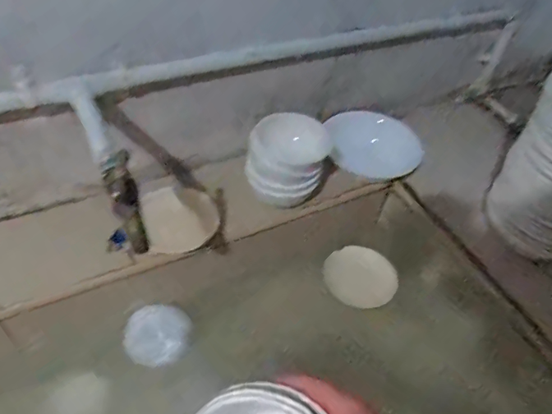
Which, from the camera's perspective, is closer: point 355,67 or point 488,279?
point 488,279

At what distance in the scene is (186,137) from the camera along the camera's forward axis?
2.231ft

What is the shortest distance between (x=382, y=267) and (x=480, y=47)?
455mm

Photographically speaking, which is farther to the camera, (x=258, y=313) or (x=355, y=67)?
(x=355, y=67)

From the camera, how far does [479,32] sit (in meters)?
0.831

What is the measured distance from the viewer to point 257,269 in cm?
66.9

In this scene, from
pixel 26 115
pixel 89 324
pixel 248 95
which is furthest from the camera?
pixel 248 95

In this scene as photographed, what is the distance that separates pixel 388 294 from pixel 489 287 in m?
0.138

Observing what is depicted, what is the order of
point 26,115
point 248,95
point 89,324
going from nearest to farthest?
point 26,115 → point 89,324 → point 248,95

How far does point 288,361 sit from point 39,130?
0.460m

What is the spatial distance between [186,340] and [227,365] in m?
0.070

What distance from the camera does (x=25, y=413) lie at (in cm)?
58.1

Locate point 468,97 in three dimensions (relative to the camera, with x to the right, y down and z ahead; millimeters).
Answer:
(368, -210, 902)

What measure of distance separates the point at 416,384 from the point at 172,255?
1.245ft

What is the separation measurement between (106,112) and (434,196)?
1.649 feet

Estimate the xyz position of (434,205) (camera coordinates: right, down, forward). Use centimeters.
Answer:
(25.1, -0.2, 74.9)

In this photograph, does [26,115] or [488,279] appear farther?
[488,279]

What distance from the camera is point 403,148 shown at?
0.768 m

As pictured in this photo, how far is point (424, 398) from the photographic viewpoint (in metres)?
0.650

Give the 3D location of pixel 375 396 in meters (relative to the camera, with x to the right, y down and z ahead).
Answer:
(0.140, 0.266, 0.663)

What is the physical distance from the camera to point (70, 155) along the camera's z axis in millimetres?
635

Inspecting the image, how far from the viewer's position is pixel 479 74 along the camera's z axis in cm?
88.0

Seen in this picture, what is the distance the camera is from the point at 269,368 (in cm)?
67.0
